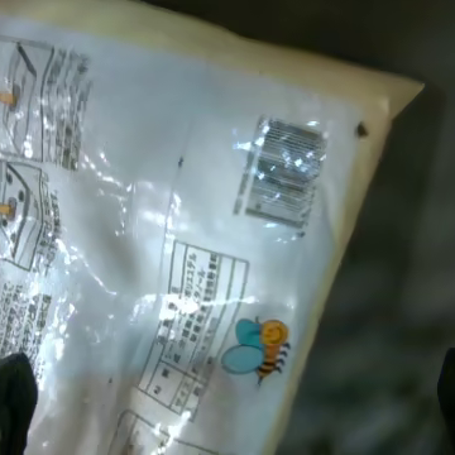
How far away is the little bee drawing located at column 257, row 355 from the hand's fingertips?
about 0.007 meters

